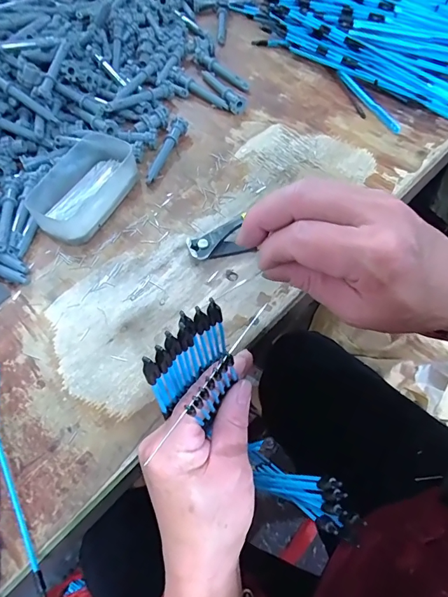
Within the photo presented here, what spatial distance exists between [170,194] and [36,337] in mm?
198

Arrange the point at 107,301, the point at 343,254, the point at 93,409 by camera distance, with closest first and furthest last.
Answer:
the point at 343,254 < the point at 93,409 < the point at 107,301

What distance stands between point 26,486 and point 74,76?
451mm

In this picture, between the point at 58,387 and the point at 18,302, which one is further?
the point at 18,302

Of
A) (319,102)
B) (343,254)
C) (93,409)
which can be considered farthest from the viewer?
(319,102)

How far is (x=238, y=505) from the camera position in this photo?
22.1 centimetres

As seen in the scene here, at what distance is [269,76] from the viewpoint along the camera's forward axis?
0.547 m

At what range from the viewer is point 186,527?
0.213 metres

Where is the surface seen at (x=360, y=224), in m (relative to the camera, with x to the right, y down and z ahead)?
(0.062, -0.034, 0.185)

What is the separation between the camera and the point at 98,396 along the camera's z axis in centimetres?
32.3

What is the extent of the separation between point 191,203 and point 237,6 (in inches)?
16.53

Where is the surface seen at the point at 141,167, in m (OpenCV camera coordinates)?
(-0.093, -0.148, 0.459)

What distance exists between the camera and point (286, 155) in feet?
1.509

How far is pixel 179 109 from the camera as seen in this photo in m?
0.512

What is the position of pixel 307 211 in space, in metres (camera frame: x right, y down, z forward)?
(0.039, -0.041, 0.191)

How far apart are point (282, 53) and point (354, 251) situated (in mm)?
502

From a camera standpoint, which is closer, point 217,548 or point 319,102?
point 217,548

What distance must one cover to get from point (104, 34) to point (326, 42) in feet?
0.977

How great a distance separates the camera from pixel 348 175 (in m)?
0.437

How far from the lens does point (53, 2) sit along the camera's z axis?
636 mm

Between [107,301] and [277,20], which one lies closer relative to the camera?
[107,301]

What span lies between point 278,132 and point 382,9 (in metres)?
0.245

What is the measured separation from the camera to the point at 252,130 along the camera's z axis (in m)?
0.485
